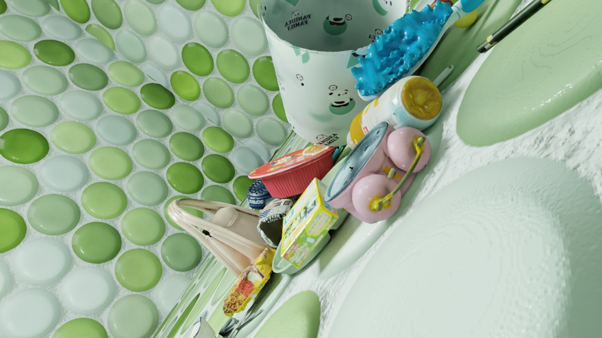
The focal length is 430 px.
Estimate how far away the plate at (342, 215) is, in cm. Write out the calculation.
Edge pixels: (343, 159), (272, 267)
Physical size ≈ 20.7 cm
Size in pixels = √((343 - 272)² + (267 - 159)²) = 129 px
Depth = focal length × physical size / size in pixels = 430 × 20.7 / 129 = 69.0 cm
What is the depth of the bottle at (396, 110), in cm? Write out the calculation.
Edge pixels: (350, 124), (442, 100)
Physical size ≈ 13.1 cm
Size in pixels = √((442 - 350)² + (124 - 100)²) = 95 px
Depth = focal length × physical size / size in pixels = 430 × 13.1 / 95 = 59.3 cm
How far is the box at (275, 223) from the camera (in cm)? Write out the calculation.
Edge pixels: (292, 197), (273, 248)
Physical size ≈ 10.6 cm
Size in pixels = √((292 - 273)² + (248 - 197)²) = 54 px
Depth = focal length × physical size / size in pixels = 430 × 10.6 / 54 = 84.4 cm
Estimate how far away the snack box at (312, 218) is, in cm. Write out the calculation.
Edge pixels: (325, 190), (280, 250)
Physical size ≈ 10.4 cm
Size in pixels = √((325 - 280)² + (250 - 190)²) = 75 px
Depth = focal length × physical size / size in pixels = 430 × 10.4 / 75 = 59.6 cm
